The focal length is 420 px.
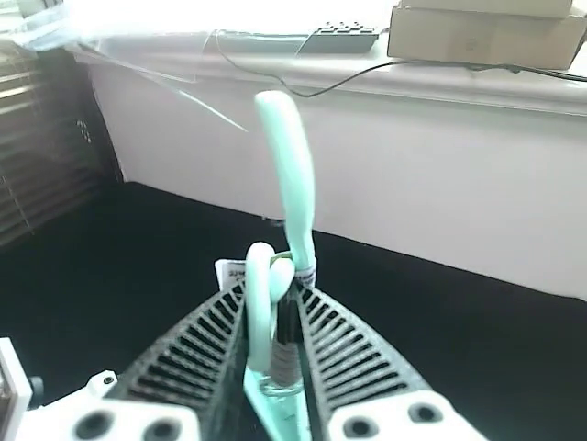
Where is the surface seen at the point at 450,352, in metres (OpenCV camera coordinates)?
(0.181, 0.155, 0.470)

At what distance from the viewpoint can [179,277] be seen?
0.65 meters

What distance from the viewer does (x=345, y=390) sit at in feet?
0.29

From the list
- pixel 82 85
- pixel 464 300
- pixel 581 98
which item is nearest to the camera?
pixel 581 98

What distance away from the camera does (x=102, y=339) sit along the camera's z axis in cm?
55.7

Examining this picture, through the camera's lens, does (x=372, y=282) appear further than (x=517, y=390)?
Yes

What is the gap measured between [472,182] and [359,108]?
0.521ft

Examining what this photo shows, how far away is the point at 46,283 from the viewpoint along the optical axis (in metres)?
0.67

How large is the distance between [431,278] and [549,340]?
0.497ft

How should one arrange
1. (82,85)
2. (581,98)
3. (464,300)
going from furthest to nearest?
(82,85) > (464,300) > (581,98)

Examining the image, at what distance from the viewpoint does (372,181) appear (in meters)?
0.56

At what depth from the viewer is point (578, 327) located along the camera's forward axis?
477 millimetres

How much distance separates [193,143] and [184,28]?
191 mm

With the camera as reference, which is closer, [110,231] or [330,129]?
[330,129]

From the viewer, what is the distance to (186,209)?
813 millimetres

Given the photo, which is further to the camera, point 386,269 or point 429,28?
point 386,269

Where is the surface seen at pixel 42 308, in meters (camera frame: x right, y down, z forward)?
(-0.369, 0.140, 0.624)

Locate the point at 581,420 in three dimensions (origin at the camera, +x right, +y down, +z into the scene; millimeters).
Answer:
(276, 194, 388)

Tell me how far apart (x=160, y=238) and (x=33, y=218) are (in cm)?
24.4

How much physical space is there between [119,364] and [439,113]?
48.0 centimetres

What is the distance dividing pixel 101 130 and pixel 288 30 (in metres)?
0.46

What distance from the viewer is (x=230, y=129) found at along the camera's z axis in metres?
0.64

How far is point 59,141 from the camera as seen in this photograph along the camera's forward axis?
776 millimetres
